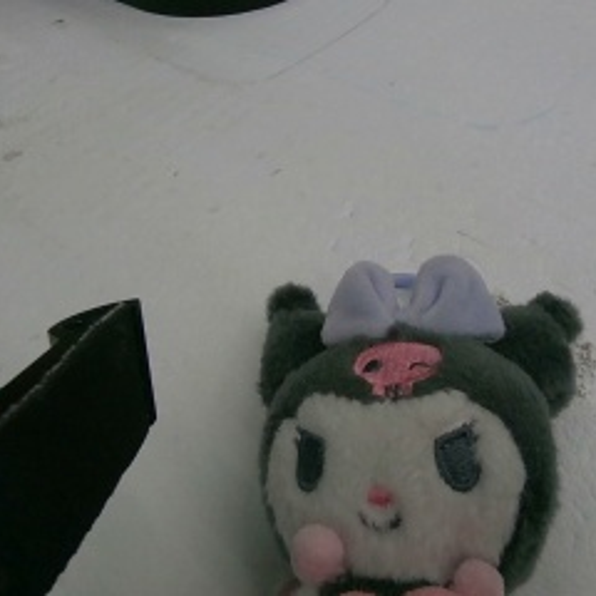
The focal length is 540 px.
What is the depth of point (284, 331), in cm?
14.5
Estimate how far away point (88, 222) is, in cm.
21.9
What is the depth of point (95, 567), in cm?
13.6
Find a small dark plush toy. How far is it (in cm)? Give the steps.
Position in the image: (418, 388)
Opposite edges: (266, 425), (550, 425)
Size in pixels = 550 - 266 = 284 px
Actual size ~ 5.8 cm
Depth = focal length * actual size / size in pixels = 540 * 5.8 / 284 = 11.0 cm
